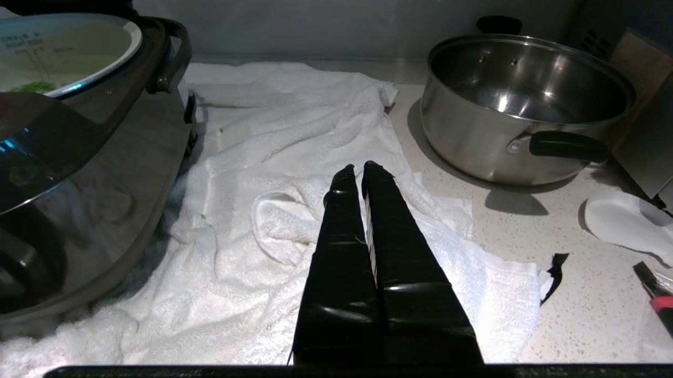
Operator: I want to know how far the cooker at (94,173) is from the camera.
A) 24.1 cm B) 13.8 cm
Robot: A)
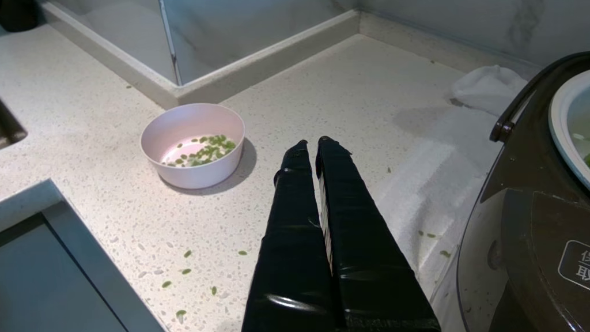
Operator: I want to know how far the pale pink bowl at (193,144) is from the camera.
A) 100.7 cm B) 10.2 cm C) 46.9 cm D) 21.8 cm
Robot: C)
